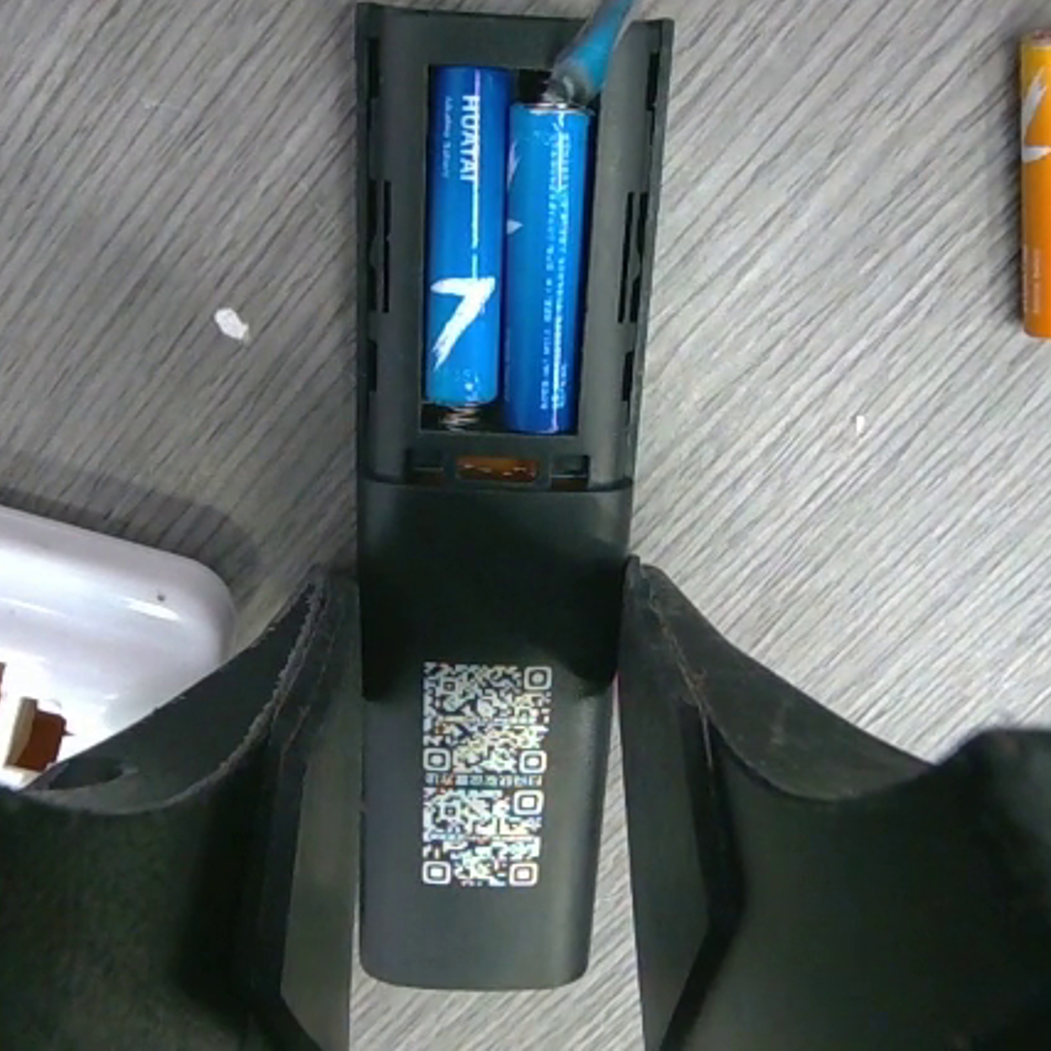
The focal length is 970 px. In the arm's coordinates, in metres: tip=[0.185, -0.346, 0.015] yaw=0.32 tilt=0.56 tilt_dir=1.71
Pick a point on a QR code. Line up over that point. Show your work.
QR code: at (483, 712)
Where the gripper would land: (495, 583)
Gap right in the picture ≈ -0.003 m
Gap up in the picture ≈ -0.015 m
Picture right, in the arm's axes = (cos(yaw), sin(yaw)) = (cos(0.32), sin(0.32)) = (0.949, 0.315)
Picture up, in the arm's axes = (-sin(yaw), cos(yaw)) = (-0.315, 0.949)
Move = gap right · picture right + gap up · picture up = -0.003 · (0.949, 0.315) + (-0.015) · (-0.315, 0.949) = (0.002, -0.015) m
Goal = tip + move = (0.185, -0.346) + (0.002, -0.015) = (0.187, -0.361) m
Distance to move = √(0.002² + (-0.015)²) = 0.015 m
Lined up before the move (within 0.02 m)? 0.015 < 0.02, so yes
